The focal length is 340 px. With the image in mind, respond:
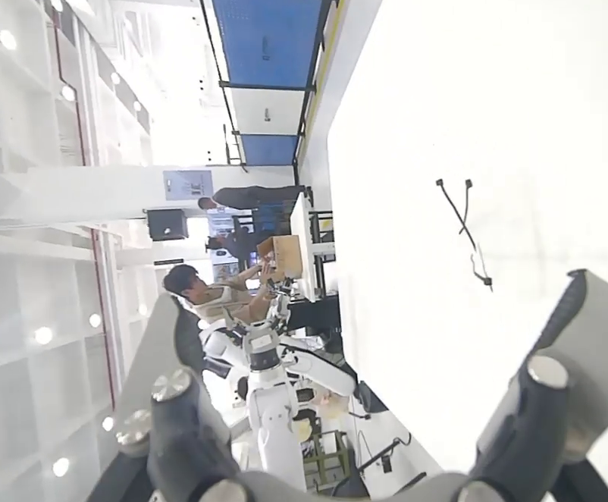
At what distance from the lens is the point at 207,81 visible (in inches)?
187.79

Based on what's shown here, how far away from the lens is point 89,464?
468.3 centimetres

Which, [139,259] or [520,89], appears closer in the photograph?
[520,89]

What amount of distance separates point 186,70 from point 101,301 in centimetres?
322.7

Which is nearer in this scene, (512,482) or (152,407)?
(512,482)

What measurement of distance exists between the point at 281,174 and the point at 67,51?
2556 millimetres

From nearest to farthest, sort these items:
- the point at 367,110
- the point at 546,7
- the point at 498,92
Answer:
the point at 546,7 < the point at 498,92 < the point at 367,110

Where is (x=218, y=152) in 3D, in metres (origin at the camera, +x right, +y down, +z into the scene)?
(-1.124, -1.385, 5.349)

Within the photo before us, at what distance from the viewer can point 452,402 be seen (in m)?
0.33

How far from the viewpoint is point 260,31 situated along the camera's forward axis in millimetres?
2864

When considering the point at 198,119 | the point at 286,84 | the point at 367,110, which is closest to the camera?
the point at 367,110

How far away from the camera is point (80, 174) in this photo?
15.045ft

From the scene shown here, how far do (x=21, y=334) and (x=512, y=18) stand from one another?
544.6cm

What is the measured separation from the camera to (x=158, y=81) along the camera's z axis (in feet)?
16.42

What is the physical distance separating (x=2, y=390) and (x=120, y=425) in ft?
17.24

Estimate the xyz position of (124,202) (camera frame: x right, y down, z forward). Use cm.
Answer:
(-200.7, -55.0, 463.1)

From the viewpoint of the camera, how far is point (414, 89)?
0.38 metres

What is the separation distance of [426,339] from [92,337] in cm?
564.9

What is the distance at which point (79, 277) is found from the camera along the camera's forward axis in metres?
5.24

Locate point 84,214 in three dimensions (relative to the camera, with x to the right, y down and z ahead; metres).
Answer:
(-2.369, -0.387, 4.547)

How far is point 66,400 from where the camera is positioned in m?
4.76

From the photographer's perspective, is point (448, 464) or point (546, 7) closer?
point (546, 7)

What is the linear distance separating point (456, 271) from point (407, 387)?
0.24 metres
